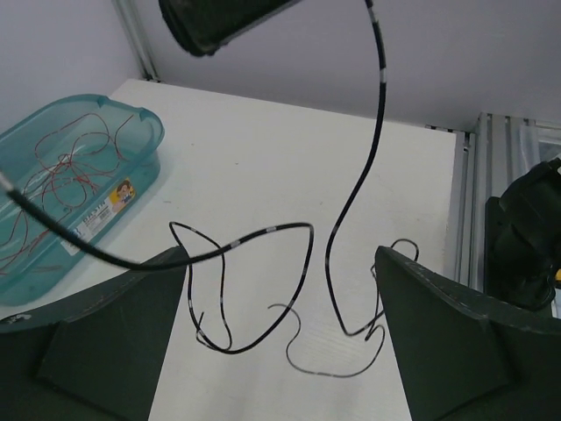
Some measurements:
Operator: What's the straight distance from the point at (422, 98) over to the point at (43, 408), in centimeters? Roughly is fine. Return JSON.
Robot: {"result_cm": 71}
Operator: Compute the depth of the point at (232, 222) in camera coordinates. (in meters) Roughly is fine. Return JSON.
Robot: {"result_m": 0.51}
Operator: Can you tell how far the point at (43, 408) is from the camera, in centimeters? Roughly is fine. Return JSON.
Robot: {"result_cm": 7}
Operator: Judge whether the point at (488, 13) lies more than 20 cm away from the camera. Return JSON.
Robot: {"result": true}
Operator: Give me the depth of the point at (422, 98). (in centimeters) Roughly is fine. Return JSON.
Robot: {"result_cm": 65}
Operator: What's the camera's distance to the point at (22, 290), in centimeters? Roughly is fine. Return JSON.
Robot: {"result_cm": 42}
